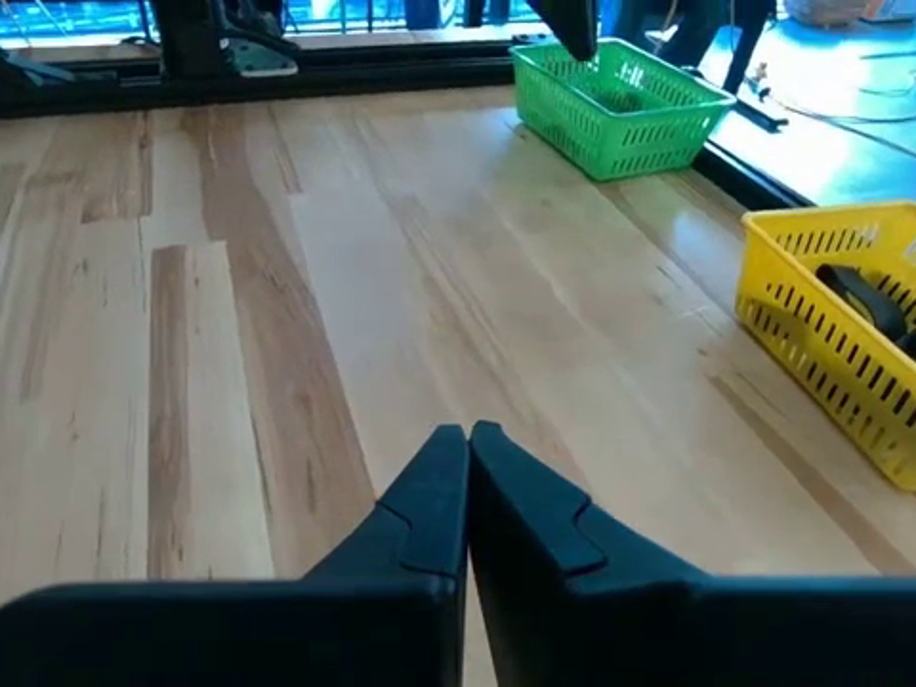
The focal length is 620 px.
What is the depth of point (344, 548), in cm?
6.3
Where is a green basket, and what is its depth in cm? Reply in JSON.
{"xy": [598, 115], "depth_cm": 43.2}
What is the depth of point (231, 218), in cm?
40.4
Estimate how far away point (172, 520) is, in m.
0.239
